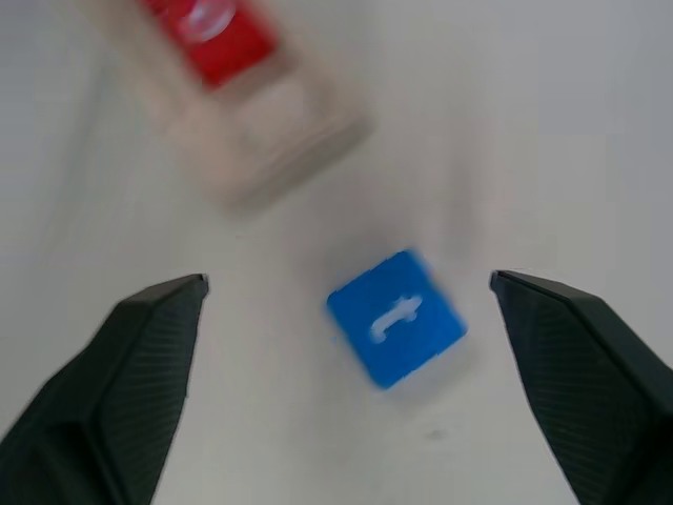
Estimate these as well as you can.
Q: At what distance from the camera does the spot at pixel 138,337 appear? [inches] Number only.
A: 2.6
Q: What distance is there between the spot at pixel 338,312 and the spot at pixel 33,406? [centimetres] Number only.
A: 9.1
